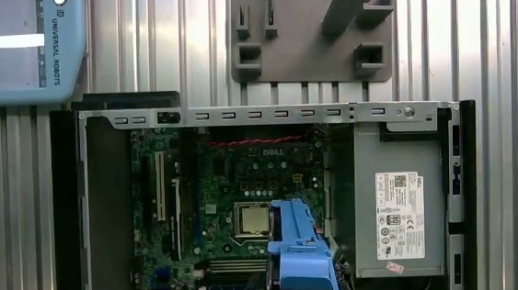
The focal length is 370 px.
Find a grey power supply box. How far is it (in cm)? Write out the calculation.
Pixel: (400, 207)
Endpoints: (387, 142), (391, 275)
Apparent size = √((391 - 387)² + (275 - 142)²) = 133 px
Actual size ≈ 11.9 cm
Distance from the camera = focal length × actual size / apparent size = 370 × 11.9 / 133 = 33.1 cm
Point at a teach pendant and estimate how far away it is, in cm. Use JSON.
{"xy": [28, 9], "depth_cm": 43.8}
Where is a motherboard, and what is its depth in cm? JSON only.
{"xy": [240, 198], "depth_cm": 46.0}
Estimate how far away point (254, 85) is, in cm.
47.2
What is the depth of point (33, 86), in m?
0.438
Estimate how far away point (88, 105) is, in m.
0.317
